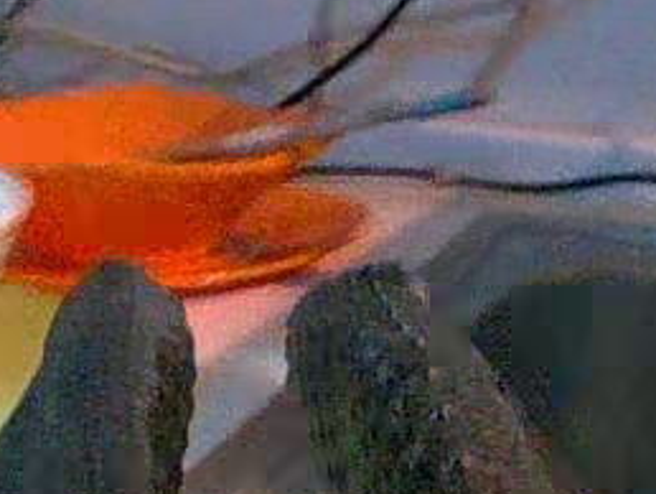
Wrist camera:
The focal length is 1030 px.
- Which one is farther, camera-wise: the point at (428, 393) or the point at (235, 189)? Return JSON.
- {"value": "point at (235, 189)"}
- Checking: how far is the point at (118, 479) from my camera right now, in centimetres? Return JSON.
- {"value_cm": 6.6}
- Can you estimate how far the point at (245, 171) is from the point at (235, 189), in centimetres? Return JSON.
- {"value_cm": 1.3}
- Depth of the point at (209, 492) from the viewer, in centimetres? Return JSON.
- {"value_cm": 27.2}
